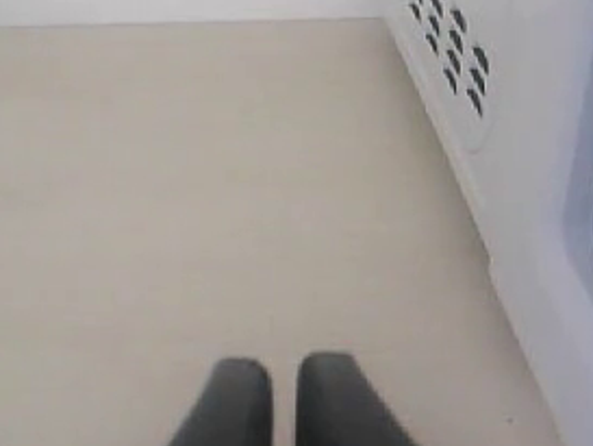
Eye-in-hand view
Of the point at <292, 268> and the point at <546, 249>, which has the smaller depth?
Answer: The point at <546, 249>
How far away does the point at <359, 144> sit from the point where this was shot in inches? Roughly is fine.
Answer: 20 inches
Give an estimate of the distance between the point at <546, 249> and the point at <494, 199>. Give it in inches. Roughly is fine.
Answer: 2 inches
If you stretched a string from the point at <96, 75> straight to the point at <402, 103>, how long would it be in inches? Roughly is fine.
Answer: 6 inches
